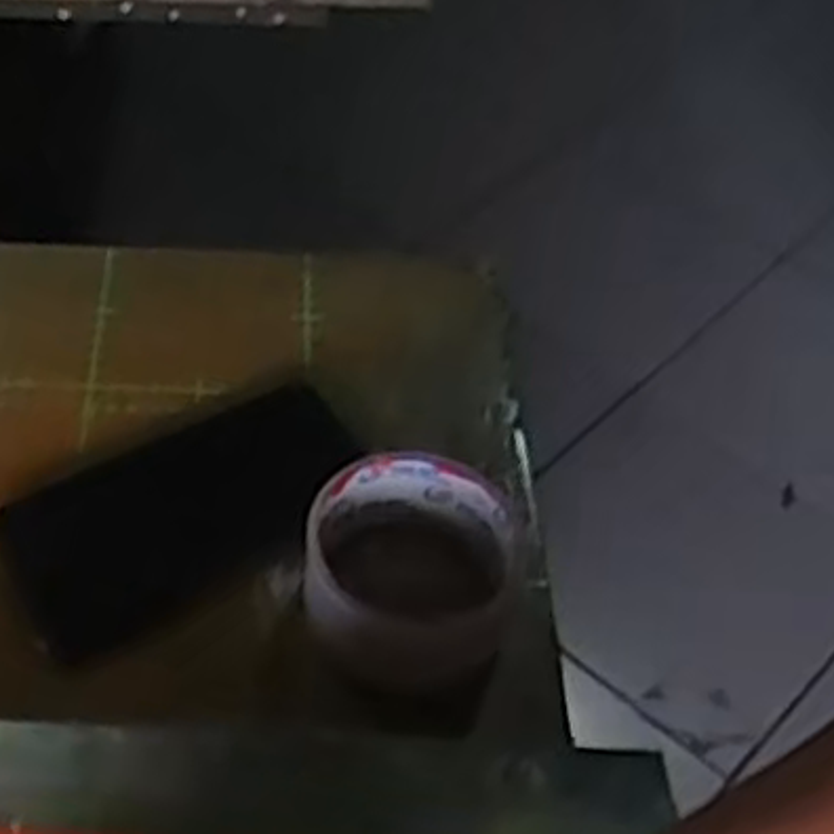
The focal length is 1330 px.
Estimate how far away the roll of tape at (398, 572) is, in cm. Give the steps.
Edge pixels: (411, 451), (411, 694)
Physical size ≈ 9.8 cm
Apparent size = 694 - 451 = 243 px
Distance = focal length × physical size / apparent size = 1330 × 9.8 / 243 = 53.6 cm
